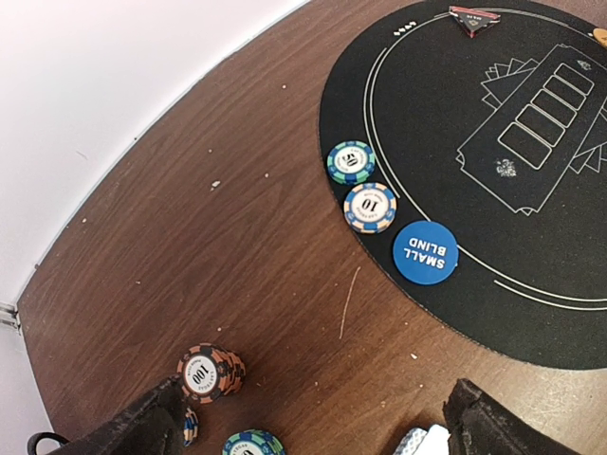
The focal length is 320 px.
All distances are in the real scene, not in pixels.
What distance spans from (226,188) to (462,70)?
276mm

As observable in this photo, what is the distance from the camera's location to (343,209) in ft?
0.835

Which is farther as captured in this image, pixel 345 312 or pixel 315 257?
pixel 315 257

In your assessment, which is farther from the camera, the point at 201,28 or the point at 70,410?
the point at 201,28

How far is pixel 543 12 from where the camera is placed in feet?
0.959

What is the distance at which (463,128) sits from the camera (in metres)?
0.256

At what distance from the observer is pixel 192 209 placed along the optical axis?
0.302 m

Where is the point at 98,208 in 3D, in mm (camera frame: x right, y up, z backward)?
(-279, 38, -352)

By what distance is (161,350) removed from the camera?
0.830 feet

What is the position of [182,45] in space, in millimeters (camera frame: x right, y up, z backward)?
(-178, 265, -361)

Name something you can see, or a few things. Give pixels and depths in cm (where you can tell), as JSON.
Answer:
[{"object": "blue SMALL BLIND disc", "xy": [425, 252], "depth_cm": 22.1}, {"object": "green chip", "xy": [251, 444]}]

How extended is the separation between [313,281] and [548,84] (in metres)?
0.320

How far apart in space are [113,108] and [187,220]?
0.220 meters

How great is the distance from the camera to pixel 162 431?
7.7 centimetres

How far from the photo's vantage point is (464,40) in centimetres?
29.9

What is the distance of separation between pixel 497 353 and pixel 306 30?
1.419ft

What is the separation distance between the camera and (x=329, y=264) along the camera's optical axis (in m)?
0.244

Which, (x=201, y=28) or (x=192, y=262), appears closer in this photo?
(x=192, y=262)
